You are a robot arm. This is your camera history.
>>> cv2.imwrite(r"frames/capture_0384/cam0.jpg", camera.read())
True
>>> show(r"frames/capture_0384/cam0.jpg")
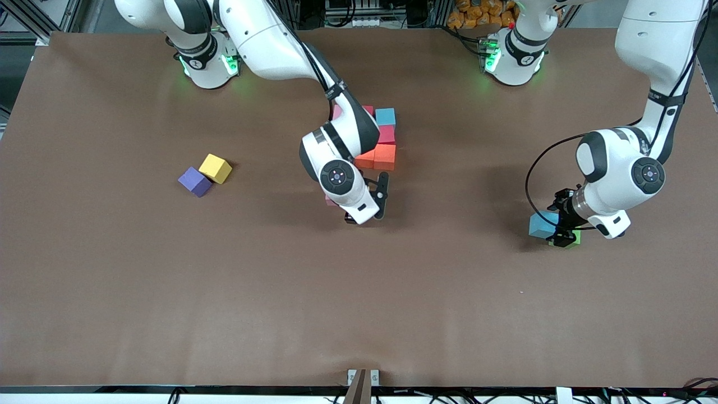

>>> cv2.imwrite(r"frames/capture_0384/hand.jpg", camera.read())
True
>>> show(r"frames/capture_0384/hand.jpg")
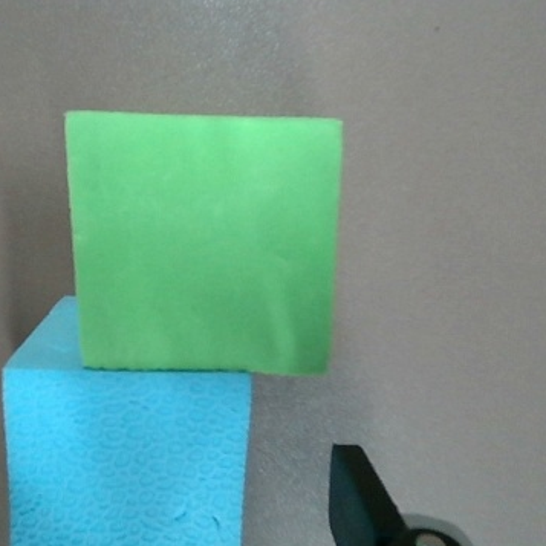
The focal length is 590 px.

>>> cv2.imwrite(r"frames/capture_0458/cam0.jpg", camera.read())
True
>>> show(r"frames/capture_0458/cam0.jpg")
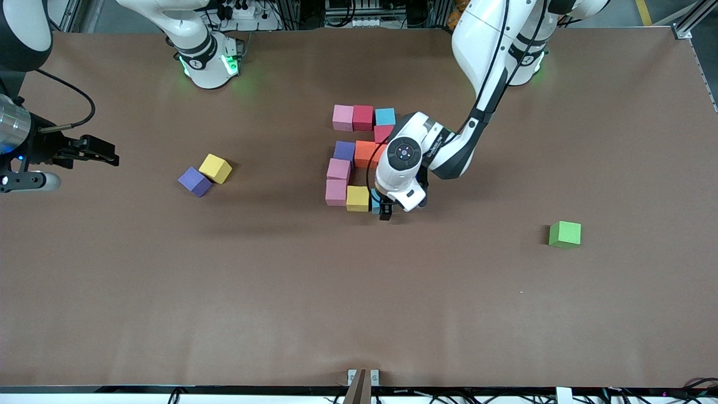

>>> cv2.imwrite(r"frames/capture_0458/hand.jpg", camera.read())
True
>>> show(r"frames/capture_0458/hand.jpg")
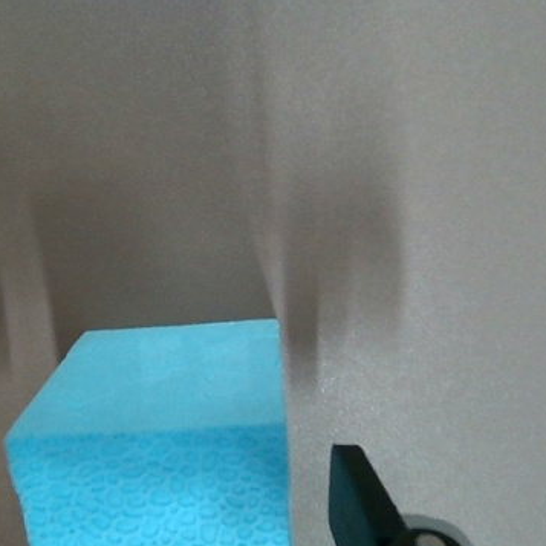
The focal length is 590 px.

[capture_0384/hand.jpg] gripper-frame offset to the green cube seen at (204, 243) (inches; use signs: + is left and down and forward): -0.5, -2.6, -1.0
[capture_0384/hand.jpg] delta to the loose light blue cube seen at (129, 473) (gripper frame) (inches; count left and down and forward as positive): 0.2, -0.4, -0.8
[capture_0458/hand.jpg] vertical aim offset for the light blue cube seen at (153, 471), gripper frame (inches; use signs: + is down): -0.8
